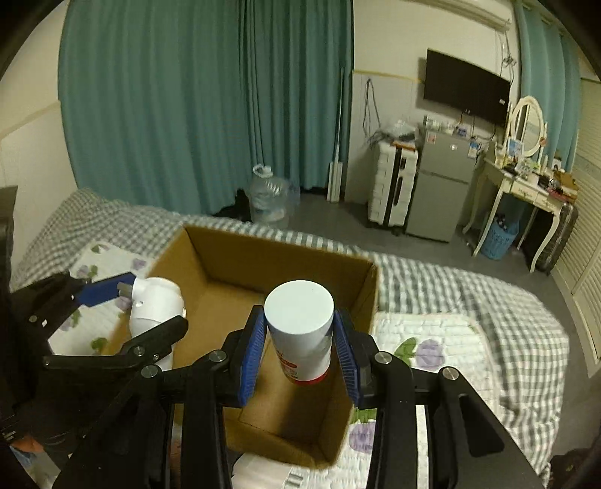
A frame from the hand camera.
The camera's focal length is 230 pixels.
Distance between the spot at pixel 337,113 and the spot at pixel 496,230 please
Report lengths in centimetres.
158.6 centimetres
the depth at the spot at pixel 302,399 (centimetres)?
22.4 centimetres
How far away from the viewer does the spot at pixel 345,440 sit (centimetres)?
12.1 centimetres
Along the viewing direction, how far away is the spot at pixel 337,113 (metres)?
1.693 metres
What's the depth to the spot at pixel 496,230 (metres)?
1.258 metres
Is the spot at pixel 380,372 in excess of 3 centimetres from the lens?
Yes
